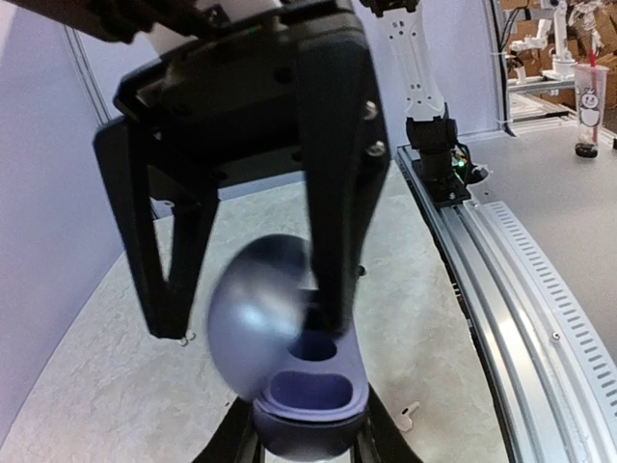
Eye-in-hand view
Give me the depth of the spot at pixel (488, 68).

Roughly 0.644 m.

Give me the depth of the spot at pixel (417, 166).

Roughly 0.648 m.

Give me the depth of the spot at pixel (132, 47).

Roughly 0.671 m.

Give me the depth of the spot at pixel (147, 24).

Roughly 0.071 m.

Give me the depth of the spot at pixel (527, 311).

Roughly 0.303 m.

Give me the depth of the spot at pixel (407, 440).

Roughly 0.240 m.

